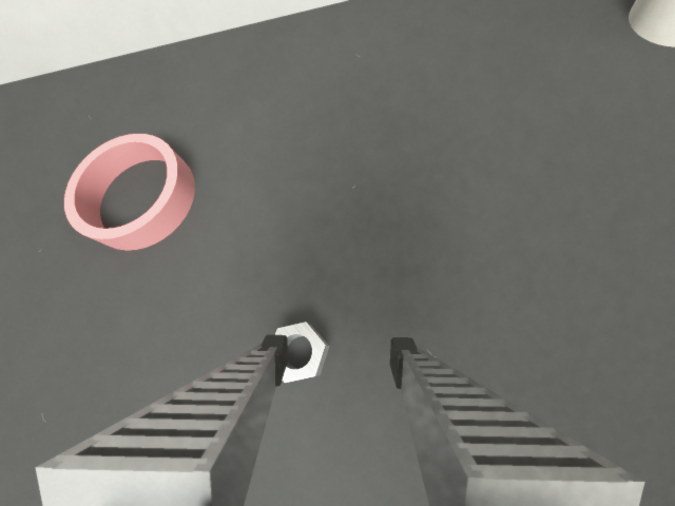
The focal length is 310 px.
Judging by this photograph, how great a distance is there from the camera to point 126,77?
0.316 m

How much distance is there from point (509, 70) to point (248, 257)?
0.261 meters

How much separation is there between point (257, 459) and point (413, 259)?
0.158 meters

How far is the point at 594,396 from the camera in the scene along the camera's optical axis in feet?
0.583

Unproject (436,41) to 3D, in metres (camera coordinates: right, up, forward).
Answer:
(0.088, 0.188, 0.280)

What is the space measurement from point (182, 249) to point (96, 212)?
0.087 metres

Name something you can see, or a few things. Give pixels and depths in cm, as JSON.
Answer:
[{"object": "nut", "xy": [317, 351], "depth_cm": 18.8}]

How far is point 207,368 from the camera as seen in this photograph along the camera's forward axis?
0.689 feet

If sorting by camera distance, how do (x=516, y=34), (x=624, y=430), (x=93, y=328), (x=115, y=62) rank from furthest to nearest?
(x=115, y=62), (x=516, y=34), (x=93, y=328), (x=624, y=430)

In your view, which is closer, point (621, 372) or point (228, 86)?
point (621, 372)

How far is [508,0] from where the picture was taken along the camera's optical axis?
28.6 centimetres

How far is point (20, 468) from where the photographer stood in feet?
0.669

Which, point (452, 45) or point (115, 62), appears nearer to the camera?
point (452, 45)

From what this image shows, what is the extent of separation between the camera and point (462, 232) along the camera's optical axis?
0.219m

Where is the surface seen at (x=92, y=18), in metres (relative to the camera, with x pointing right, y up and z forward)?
(-0.354, 0.339, 0.454)

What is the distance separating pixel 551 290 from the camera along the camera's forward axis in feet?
0.654

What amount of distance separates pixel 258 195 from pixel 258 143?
0.050m

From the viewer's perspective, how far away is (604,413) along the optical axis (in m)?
0.175
